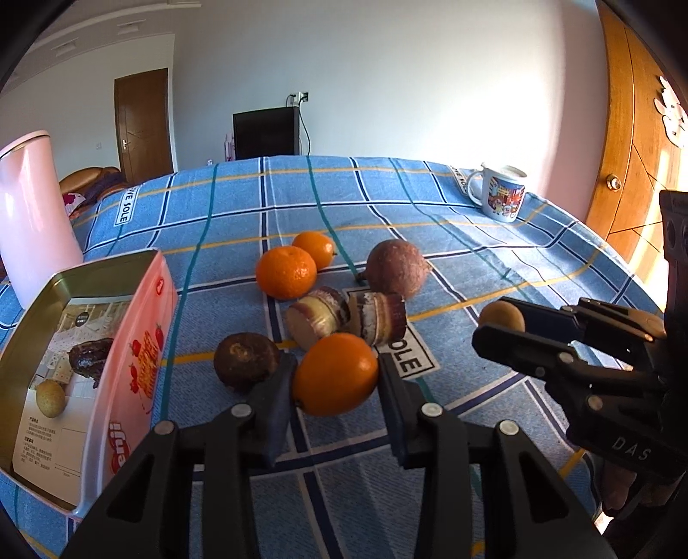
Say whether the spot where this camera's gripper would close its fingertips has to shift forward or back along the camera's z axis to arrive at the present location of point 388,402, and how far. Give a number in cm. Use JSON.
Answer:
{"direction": "back", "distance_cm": 4.1}

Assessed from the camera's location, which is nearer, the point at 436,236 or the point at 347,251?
the point at 347,251

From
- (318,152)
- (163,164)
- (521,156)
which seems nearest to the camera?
(521,156)

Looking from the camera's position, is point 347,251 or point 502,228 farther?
point 502,228

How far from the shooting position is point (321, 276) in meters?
0.230

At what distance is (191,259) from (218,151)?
283.4cm

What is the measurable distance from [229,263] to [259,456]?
0.210 m

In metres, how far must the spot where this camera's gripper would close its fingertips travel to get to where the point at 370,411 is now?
0.034

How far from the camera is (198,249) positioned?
26.1cm

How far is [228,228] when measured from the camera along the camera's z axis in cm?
30.4

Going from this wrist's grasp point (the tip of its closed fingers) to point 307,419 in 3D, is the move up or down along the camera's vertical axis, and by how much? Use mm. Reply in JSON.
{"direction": "down", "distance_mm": 31}

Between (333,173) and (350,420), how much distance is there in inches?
14.87

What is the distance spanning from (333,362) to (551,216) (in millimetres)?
516

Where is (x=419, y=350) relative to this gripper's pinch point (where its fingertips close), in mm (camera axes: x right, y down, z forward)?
(56, 3, 38)

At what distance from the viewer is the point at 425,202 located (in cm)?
41.1

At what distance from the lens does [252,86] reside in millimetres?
1599

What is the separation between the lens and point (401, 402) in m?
0.083

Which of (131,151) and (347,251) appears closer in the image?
(347,251)

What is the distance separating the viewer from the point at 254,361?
13.2 cm

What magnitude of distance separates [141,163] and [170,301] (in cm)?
443.6

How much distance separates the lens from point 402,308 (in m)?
0.157

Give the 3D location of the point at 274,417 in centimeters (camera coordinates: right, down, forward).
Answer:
(-2.0, 4.0, 7.7)

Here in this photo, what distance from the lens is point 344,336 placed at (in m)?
0.113

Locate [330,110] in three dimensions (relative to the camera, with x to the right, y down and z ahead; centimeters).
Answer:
(-3.8, -112.3, 132.0)

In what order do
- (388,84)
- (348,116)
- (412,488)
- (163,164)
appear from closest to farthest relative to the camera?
(412,488), (388,84), (348,116), (163,164)

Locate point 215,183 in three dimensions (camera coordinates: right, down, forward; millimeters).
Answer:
(-186, -171, 348)

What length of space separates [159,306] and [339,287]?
144mm
